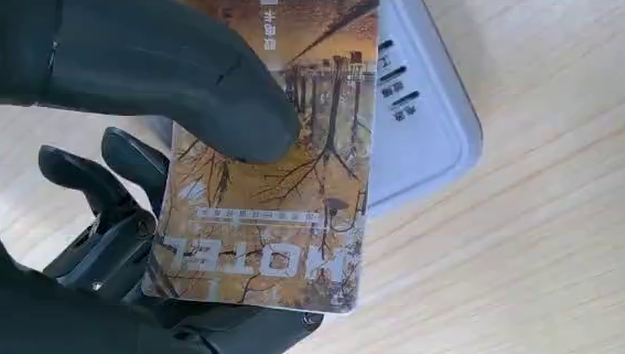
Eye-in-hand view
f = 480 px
Point (343, 15) is at a depth of 12.2 cm.
Comparing point (568, 335) and point (327, 132), the more distant object is point (568, 335).
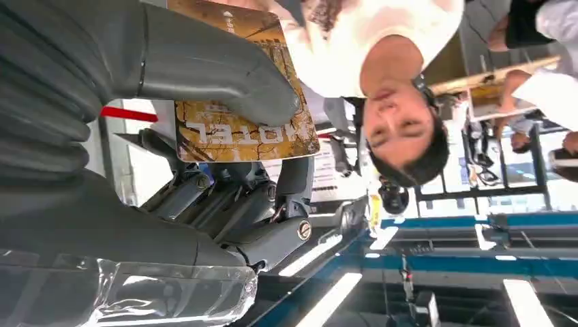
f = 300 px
Point (138, 139) is at a depth of 125.1 cm.
